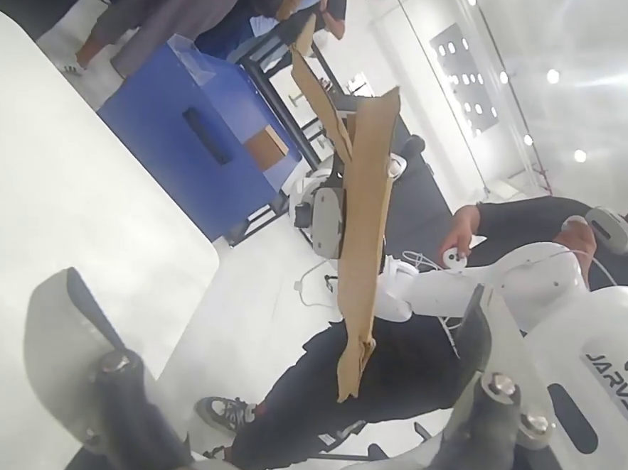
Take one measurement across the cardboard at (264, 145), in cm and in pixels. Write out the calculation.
Physical span ≈ 8.5 cm
Edges: (256, 134), (277, 163)
Span in pixels = √((277 − 256)² + (163 − 134)²) = 36 px
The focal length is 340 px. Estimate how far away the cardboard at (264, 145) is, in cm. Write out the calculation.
Depth = focal length × physical span ÷ span in pixels = 340 × 8.5 ÷ 36 = 80.3 cm
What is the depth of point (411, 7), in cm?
579.0
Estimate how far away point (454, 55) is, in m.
5.901
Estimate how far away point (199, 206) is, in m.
0.853
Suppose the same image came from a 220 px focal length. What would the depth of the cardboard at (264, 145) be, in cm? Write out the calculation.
Depth = focal length × physical span ÷ span in pixels = 220 × 8.5 ÷ 36 = 51.9 cm
